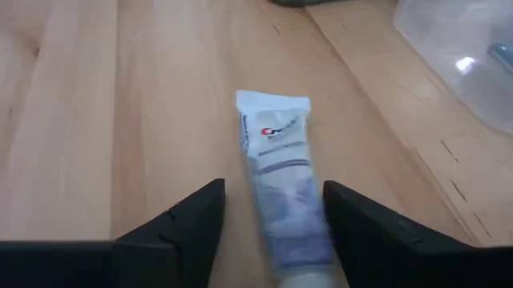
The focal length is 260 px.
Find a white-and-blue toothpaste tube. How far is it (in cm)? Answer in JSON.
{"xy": [273, 114], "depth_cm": 10.9}
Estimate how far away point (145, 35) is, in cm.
16.3
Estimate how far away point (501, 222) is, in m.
0.105
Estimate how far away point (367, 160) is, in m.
0.119
